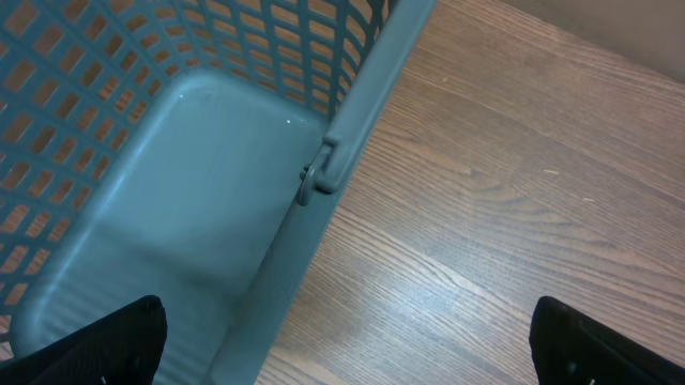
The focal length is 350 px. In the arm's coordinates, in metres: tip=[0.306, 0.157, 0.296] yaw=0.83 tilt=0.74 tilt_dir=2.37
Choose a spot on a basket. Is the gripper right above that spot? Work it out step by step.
Basket: pixel (191, 107)
Where the gripper would land: (336, 299)
Offset right in the picture ≈ -0.179 m
Offset up in the picture ≈ 0.221 m
Picture right, in the arm's axes = (cos(yaw), sin(yaw)) = (cos(0.83), sin(0.83)) = (0.675, 0.738)
Picture up, in the arm's axes = (-sin(yaw), cos(yaw)) = (-0.738, 0.675)
Move = offset right × picture right + offset up × picture up = -0.179 × (0.675, 0.738) + 0.221 × (-0.738, 0.675) = (-0.284, 0.017) m
Goal = tip + move = (0.306, 0.157) + (-0.284, 0.017) = (0.022, 0.174) m
Length of the move = √((-0.284)² + 0.017²) = 0.285 m
Lined up (within 0.02 m)? 0.285 ≥ 0.02, so no
